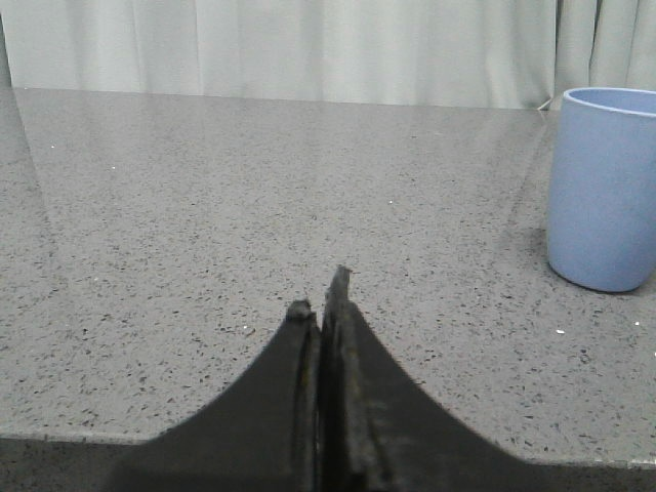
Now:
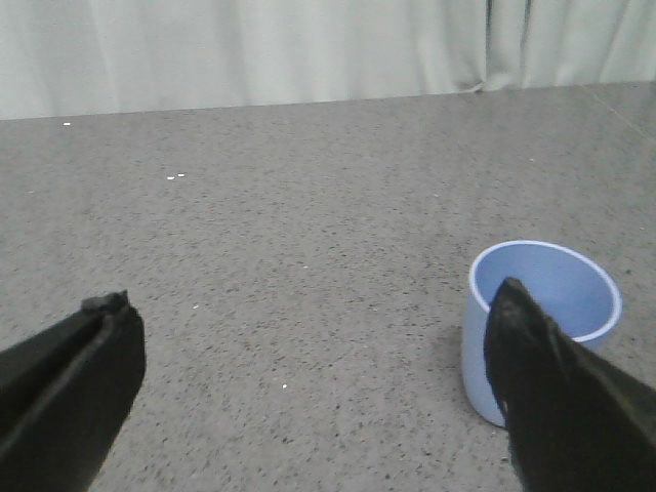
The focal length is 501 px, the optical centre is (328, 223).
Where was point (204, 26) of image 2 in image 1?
[293, 20]
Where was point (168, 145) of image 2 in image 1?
[245, 114]
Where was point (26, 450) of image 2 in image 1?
on the gripper
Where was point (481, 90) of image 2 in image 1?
[548, 108]
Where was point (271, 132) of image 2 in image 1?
[341, 114]
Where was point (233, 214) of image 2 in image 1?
[302, 150]
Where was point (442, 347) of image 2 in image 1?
[514, 235]
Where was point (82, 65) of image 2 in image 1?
[180, 47]
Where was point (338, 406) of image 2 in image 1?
[402, 258]
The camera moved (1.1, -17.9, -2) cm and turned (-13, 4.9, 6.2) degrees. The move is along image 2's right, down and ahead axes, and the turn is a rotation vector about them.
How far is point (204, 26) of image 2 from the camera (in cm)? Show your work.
Match in image 1: (293, 20)
Lens distortion: small
With the camera's turn undone = (293, 20) rotated by (13, -4.9, -6.2) degrees = (210, -124)
Shift in y = -124 - 26 = -150 px
Pixels from centre = -124 - 223 = -347 px
Depth = (focal length * move down - pixels from centre * move ahead) / shift = (501 * (-17.9) - (-347) * (-2)) / (-150) = (-8967.9 - 694) / (-150) = -9661.9 / (-150) = 64.4 cm
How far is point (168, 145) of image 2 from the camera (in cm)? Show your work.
Match in image 1: (245, 114)
Lens distortion: small
With the camera's turn undone = (245, 114) rotated by (13, -4.9, -6.2) degrees = (173, -4)
Shift in y = -4 - 145 = -149 px
Pixels from centre = -4 - 223 = -227 px
Depth = (focal length * move down - pixels from centre * move ahead) / shift = (501 * (-17.9) - (-227) * (-2)) / (-149) = (-8967.9 - 454) / (-149) = -9421.9 / (-149) = 63.2 cm
